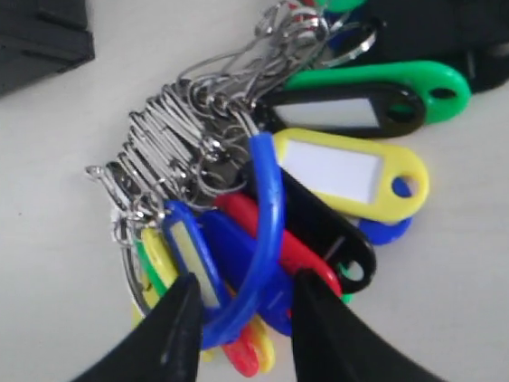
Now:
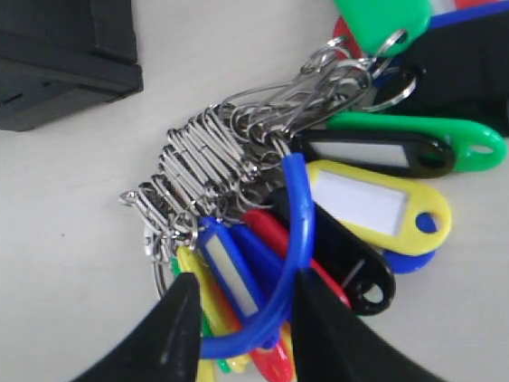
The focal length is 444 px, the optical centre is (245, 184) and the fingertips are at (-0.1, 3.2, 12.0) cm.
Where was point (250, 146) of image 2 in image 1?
[212, 121]
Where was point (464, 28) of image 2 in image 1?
out of view
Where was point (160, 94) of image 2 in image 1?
[114, 63]
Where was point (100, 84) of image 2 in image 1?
[49, 51]
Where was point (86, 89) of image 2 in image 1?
[34, 56]
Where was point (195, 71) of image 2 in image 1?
[148, 37]
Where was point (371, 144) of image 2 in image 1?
[336, 101]
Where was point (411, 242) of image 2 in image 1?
[388, 208]
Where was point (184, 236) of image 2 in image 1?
[149, 218]
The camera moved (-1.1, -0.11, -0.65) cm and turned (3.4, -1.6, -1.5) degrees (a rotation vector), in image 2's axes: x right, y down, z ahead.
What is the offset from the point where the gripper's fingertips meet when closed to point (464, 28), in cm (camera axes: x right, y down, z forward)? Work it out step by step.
Same point in image 1: out of view, so can't triangulate
Depth ≈ 12.1 cm
Right of the camera = (x − centre x) × depth ÷ focal length = (464 − 245) × 12.1 ÷ 444 = 6.0 cm
Down from the camera = (y − centre y) × depth ÷ focal length = (28 − 184) × 12.1 ÷ 444 = -4.3 cm
Offset = (right, down, depth) − fingertips = (6.0, -4.3, 12.1) − (-0.1, 3.2, 12.0) = (6.1, -7.5, 0.1) cm
Between the fingers? no
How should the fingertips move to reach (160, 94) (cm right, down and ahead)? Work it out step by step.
Same point in image 1: (114, 63)
Lens distortion: small
Corrected for the turn = (114, 63) rotated by (-3.4, 1.6, 1.5) degrees = (132, 89)
Parallax in x = 132 − 160 = -28 px
Pixels from centre = 132 − 245 = -113 px
Depth = (focal length × move right − pixels from centre × move ahead) ÷ parallax = (444 × (-1.1) − (-113) × (-0.65)) ÷ (-28) = (-488.4 − 73.45) ÷ (-28) = -561.85 ÷ (-28) = 20.1 cm
Right of the camera = (x − centre x) × depth ÷ focal length = (160 − 245) × 20.1 ÷ 444 = -3.8 cm
Down from the camera = (y − centre y) × depth ÷ focal length = (94 − 184) × 20.1 ÷ 444 = -4.1 cm
Offset = (right, down, depth) − fingertips = (-3.8, -4.1, 20.1) − (-0.1, 3.2, 12.0) = (-3.7, -7.3, 8.1) cm
Between the fingers? no
